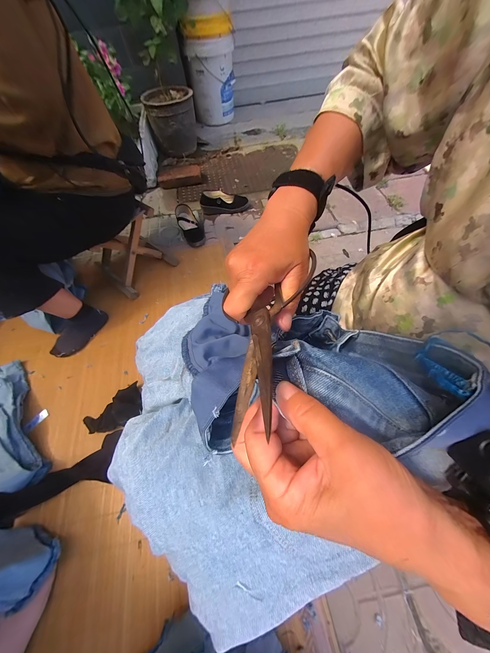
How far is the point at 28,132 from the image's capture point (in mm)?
389

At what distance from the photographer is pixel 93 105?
0.49 metres

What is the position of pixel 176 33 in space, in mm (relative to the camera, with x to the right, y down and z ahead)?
(-348, -1493, 1123)

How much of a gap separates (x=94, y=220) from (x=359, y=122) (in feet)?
2.23

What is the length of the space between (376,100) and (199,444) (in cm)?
38.8

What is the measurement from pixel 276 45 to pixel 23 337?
238.7 cm

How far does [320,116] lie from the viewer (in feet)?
0.80

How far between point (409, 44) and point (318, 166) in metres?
0.11

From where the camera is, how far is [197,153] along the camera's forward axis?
1.43 meters

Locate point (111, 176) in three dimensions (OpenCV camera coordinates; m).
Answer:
(-0.352, -0.397, 0.582)

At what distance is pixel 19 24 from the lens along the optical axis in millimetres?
357

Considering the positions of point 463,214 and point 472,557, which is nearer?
point 472,557

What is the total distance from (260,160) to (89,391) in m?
1.53

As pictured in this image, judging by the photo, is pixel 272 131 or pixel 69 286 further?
pixel 272 131

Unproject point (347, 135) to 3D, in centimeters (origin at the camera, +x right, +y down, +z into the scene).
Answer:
(10.5, -19.6, 22.6)

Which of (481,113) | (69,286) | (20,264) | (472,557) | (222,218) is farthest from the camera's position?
(222,218)

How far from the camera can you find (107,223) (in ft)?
2.12

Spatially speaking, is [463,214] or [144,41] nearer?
[463,214]

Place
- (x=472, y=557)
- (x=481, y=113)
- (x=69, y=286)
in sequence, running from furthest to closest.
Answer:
1. (x=69, y=286)
2. (x=481, y=113)
3. (x=472, y=557)

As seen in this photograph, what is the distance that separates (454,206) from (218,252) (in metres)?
0.85

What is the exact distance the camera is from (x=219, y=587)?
0.20 metres

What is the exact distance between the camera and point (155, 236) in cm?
101.0

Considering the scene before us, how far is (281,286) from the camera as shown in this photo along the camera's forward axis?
21.0 cm
